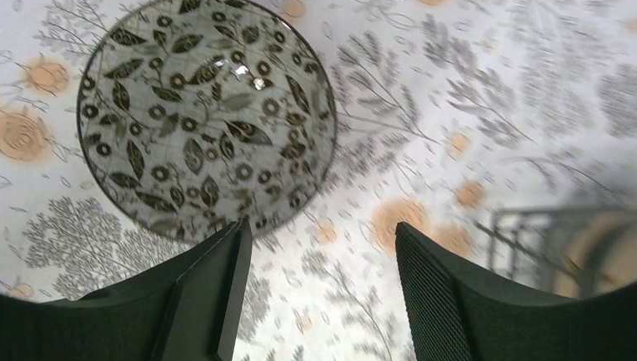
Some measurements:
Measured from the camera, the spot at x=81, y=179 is 9in away.
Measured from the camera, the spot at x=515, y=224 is 10in away.
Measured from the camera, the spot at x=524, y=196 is 10in away.
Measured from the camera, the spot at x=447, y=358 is 3in away.
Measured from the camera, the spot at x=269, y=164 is 8in away.
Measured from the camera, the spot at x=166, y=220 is 7in away.
